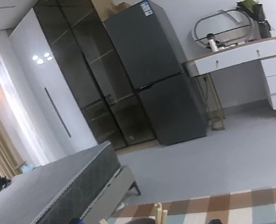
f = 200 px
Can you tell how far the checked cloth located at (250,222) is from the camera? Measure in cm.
37.0 cm.

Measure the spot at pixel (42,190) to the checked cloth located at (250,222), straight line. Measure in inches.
42.2 in.

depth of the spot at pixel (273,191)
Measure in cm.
42.8 cm.

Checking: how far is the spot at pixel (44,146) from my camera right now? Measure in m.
2.596 m.

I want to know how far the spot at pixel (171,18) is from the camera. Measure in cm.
208.3 cm.

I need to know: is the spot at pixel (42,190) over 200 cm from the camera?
No.

